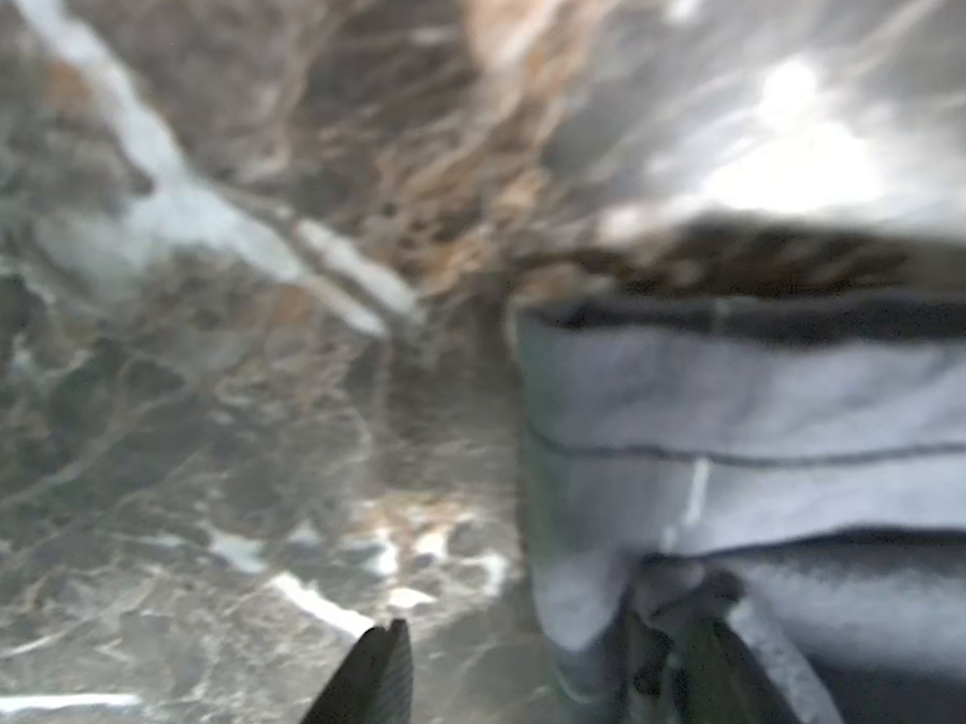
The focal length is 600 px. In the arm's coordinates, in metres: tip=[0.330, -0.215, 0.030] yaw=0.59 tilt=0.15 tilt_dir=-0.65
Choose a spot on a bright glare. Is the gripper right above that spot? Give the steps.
Bright glare: at (799, 146)
Where the gripper would land: (560, 644)
Offset right in the image ≈ 0.025 m
Offset up in the image ≈ 0.073 m
Image right, in the arm's axes = (cos(yaw), sin(yaw)) = (cos(0.59), sin(0.59)) = (0.831, 0.556)
Image up, in the arm's axes = (-sin(yaw), cos(yaw)) = (-0.556, 0.831)
Move = offset right × image right + offset up × image up = 0.025 × (0.831, 0.556) + 0.073 × (-0.556, 0.831) = (-0.020, 0.075) m
New position = tip + move = (0.330, -0.215) + (-0.020, 0.075) = (0.310, -0.140) m
Length of the move = √((-0.020)² + 0.075²) = 0.078 m
Lined up (within 0.02 m)? 0.078 ≥ 0.02, so no
